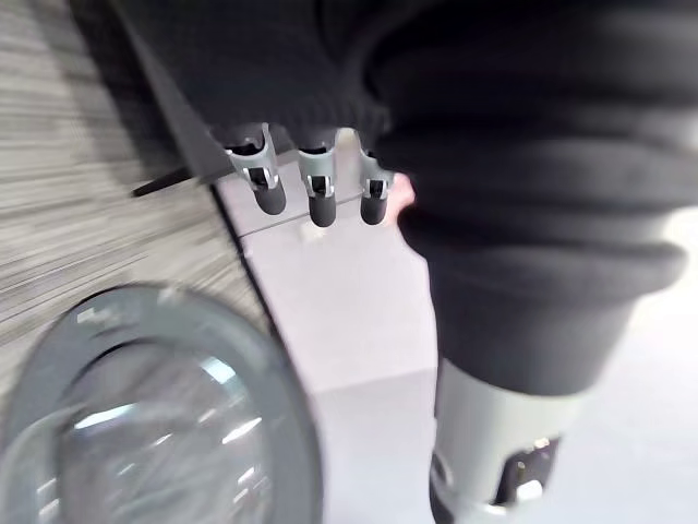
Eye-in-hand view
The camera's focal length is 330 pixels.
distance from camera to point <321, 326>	65.6 inches
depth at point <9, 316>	24.3 inches
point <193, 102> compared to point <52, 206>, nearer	point <193, 102>
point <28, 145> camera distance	28.1 inches
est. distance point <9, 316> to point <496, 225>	34.9 inches
